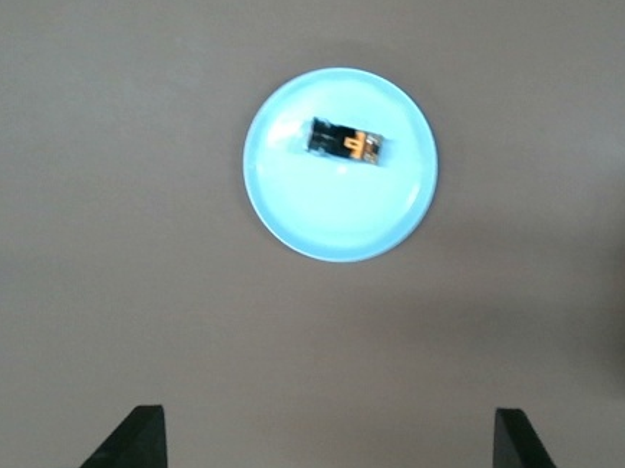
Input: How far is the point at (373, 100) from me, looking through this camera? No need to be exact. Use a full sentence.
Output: From the lens, the point at (373, 100) is about 54 centimeters away.
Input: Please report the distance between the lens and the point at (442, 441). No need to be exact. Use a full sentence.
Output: The point at (442, 441) lies at roughly 59 centimeters from the camera.
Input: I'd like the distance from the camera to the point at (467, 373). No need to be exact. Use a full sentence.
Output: Along the camera's viewing axis, the point at (467, 373) is 58 centimeters out.
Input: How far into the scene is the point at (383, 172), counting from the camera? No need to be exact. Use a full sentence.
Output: Measured from the camera, the point at (383, 172) is 55 centimeters away.
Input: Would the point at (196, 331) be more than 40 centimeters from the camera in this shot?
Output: Yes.
